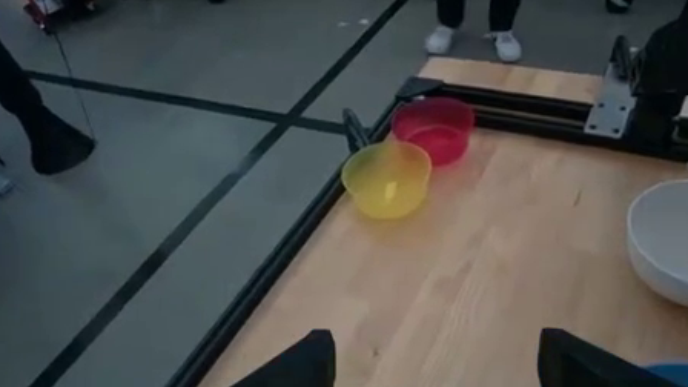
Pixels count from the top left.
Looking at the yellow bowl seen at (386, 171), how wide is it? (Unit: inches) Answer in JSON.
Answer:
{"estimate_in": 4.5}
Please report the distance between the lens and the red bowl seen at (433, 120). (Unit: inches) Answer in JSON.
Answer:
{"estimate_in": 30.3}
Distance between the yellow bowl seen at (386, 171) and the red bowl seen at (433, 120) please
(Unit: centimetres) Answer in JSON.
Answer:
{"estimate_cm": 12.9}
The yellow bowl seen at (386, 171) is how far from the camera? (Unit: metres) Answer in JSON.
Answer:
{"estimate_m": 0.713}
